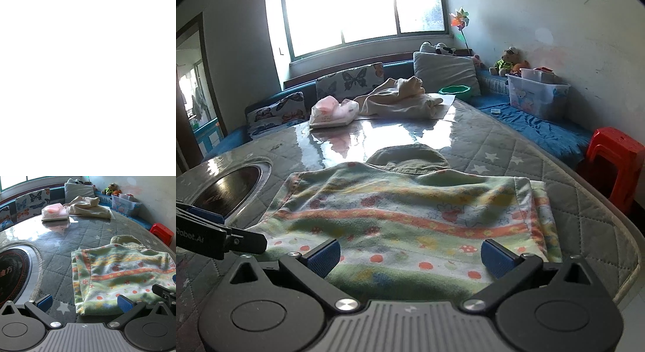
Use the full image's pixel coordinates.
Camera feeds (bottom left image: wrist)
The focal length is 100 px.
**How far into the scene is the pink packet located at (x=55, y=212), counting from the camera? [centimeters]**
38.0 cm from the camera.

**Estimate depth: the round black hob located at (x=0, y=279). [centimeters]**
Maybe 19.8 cm.

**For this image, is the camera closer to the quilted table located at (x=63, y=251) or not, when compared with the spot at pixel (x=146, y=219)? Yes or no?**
Yes.

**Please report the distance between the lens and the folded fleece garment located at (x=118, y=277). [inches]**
It's about 7.6 in away.

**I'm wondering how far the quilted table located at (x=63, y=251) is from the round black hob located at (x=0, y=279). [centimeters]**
About 19.8 cm.

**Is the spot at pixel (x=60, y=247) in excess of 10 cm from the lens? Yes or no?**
Yes.

